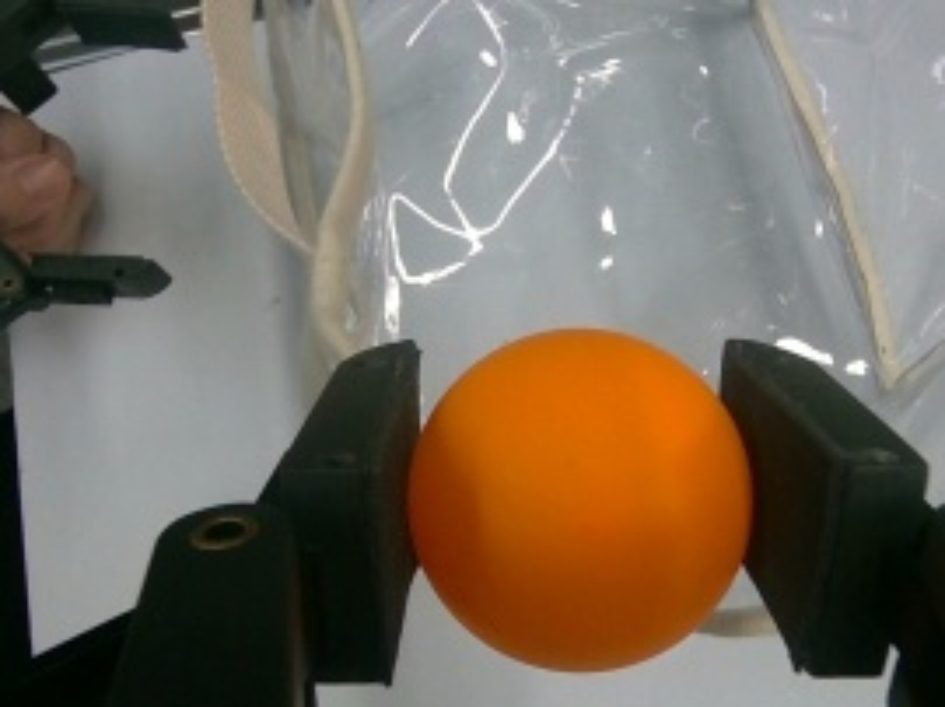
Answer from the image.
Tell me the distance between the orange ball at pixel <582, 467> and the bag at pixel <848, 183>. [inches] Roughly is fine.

12in

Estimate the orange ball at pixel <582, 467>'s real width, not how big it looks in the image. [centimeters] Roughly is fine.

roughly 4cm

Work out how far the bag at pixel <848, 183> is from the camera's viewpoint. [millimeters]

I'd estimate 341mm.

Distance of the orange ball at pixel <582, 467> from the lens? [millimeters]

Around 88mm.

